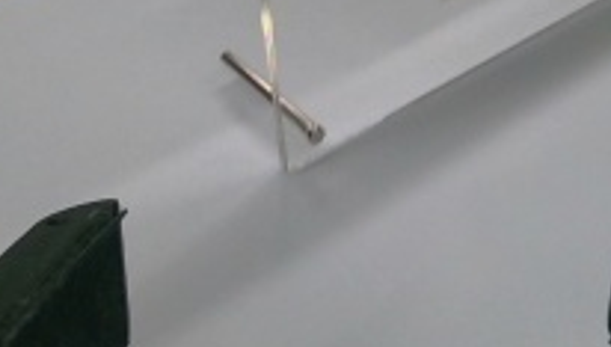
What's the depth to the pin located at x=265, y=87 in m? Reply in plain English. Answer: In this image, the depth of the pin located at x=265, y=87 is roughly 0.297 m.
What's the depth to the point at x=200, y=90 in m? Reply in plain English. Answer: In this image, the depth of the point at x=200, y=90 is roughly 0.303 m.
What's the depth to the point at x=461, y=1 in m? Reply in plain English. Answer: In this image, the depth of the point at x=461, y=1 is roughly 0.342 m.
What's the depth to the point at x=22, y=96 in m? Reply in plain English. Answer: In this image, the depth of the point at x=22, y=96 is roughly 0.307 m.
